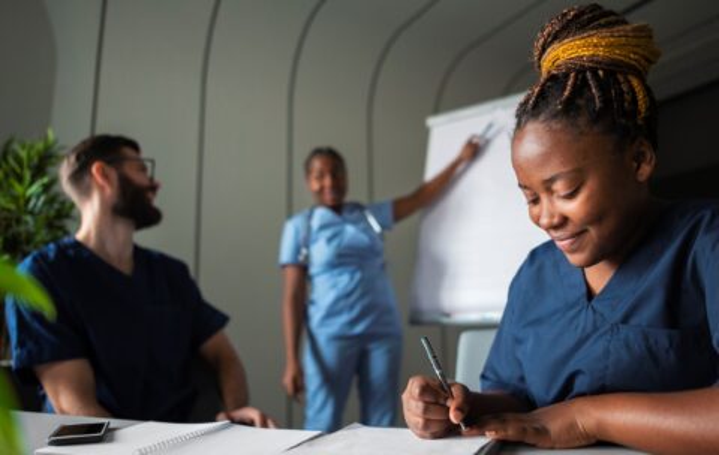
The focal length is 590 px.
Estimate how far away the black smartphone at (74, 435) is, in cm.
85.6
